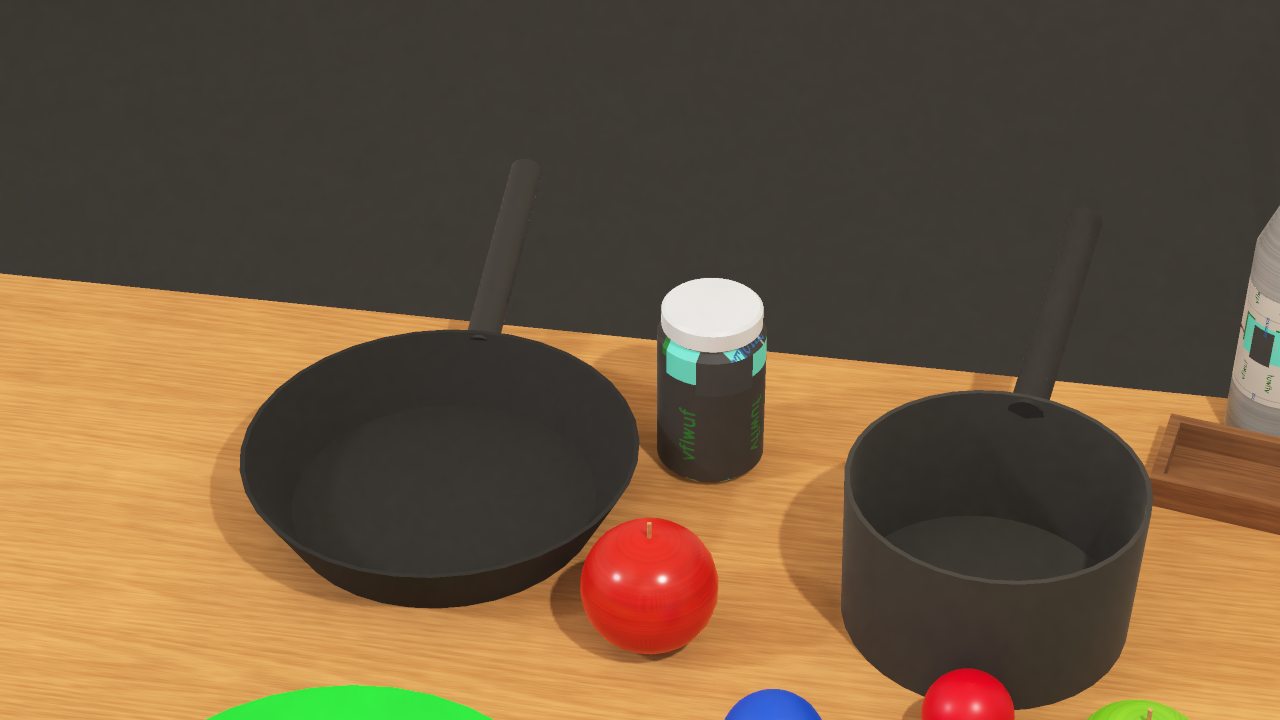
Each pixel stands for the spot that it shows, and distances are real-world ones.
[INFO] line length the spot at pixel 322,641 to the spot at pixel 863,303: 1.8 m
[INFO] depth to the pot at 998,521: 1.4 m
[INFO] depth reading for the spot at pixel 991,505: 1.4 m
[INFO] lens-to-jar at 711,380 distance: 1.4 m
[INFO] measured distance the pot at 998,521 to the jar at 711,380: 0.2 m
[INFO] the spot at pixel 863,303 depth: 3.0 m
[INFO] camera range to the spot at pixel 199,237: 3.1 m
[INFO] the spot at pixel 761,311 observed depth: 1.4 m
